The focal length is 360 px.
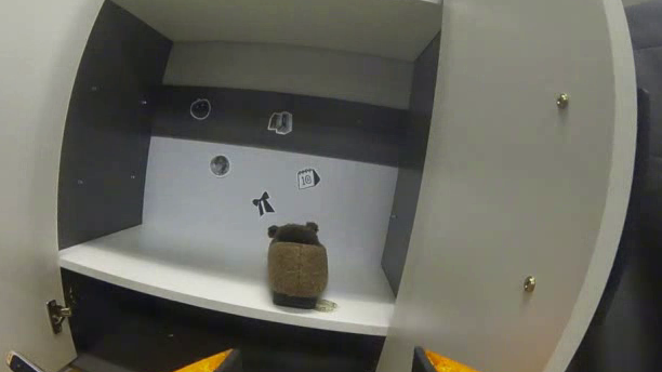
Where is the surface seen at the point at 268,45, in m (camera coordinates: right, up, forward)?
(-0.121, 0.315, 0.624)

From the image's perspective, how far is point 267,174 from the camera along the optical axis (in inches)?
24.96

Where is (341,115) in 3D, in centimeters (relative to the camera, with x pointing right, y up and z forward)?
(1.9, 14.9, 62.9)

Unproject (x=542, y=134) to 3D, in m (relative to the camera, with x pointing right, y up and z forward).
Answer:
(0.105, 0.031, 0.148)

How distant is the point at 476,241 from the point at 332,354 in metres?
0.464

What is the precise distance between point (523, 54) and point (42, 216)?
528mm

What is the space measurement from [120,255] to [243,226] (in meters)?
0.250

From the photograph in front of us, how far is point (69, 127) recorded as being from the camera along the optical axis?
0.372 m

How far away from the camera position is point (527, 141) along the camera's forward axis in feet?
0.530

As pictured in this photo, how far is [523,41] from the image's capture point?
16.9 cm

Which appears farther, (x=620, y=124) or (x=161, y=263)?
(x=161, y=263)

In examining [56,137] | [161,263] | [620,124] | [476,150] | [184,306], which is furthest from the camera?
[184,306]

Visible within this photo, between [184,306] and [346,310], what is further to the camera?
[184,306]

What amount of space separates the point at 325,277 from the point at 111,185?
40.8 centimetres

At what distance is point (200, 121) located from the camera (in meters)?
0.632

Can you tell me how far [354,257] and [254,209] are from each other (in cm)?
21.4

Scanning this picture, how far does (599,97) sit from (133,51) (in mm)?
632

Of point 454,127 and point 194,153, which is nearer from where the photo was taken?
point 454,127

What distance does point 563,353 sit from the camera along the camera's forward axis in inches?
4.03

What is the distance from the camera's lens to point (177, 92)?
630mm

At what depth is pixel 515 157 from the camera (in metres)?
0.172

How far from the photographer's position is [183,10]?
1.463 ft

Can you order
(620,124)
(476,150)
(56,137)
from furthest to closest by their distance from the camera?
(56,137)
(476,150)
(620,124)
